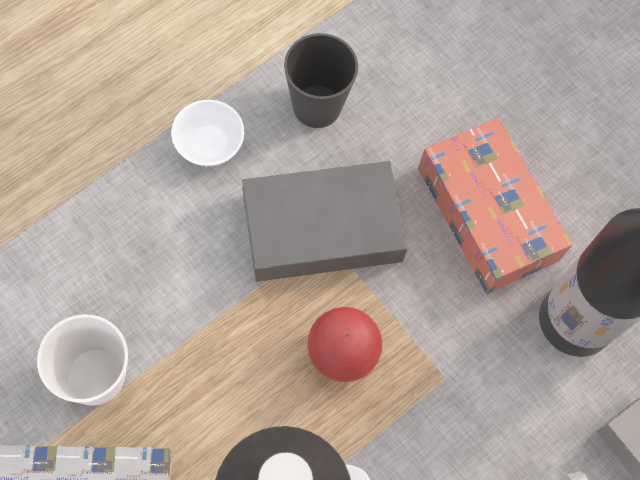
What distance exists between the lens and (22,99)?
2.100 metres

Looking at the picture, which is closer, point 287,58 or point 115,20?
point 287,58

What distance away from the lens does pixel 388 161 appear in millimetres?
1217

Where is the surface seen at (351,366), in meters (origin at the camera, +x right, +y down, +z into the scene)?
(0.033, 0.133, 1.116)

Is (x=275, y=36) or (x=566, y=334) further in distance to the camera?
(x=275, y=36)

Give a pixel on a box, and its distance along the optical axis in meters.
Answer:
(323, 221), 1.188 meters

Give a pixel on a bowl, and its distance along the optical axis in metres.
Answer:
(207, 132), 1.266 metres

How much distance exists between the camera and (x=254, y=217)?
1.186m

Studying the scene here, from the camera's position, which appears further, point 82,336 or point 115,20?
point 115,20

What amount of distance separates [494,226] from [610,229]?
20.9 cm

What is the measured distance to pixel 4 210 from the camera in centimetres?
201.8

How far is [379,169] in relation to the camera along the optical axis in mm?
1213

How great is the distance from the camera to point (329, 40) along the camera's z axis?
3.987 feet

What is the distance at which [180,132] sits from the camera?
125.0 cm

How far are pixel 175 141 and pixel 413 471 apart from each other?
46.0 centimetres

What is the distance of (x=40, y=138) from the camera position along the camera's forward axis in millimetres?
2073

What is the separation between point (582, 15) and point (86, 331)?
0.732m

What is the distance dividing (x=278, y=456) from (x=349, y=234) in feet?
1.987

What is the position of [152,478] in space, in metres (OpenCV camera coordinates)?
(-0.172, 0.245, 1.092)
